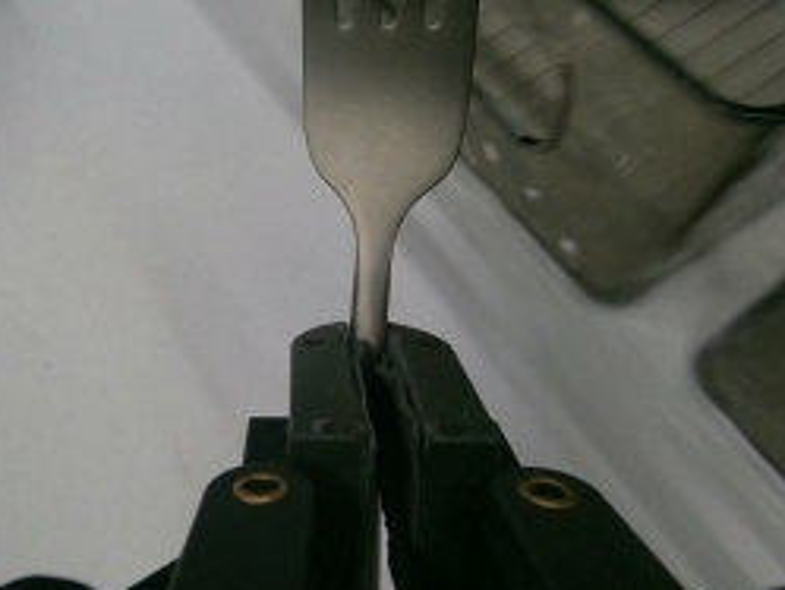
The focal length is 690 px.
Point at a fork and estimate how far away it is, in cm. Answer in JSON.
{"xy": [386, 61], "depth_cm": 9.6}
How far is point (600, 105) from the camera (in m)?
0.134
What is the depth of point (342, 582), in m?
0.079
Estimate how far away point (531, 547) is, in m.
0.063
